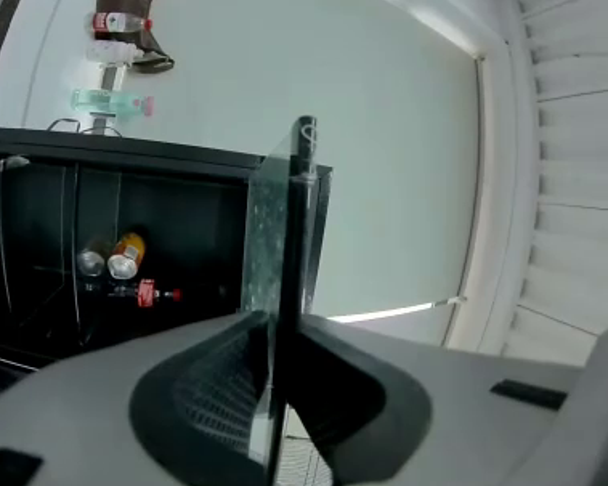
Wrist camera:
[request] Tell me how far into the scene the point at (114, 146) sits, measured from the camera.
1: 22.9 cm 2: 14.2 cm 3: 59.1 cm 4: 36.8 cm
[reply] 1
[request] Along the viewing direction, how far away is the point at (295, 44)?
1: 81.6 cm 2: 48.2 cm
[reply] 1
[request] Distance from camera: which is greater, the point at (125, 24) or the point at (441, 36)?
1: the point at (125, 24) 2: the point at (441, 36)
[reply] 2
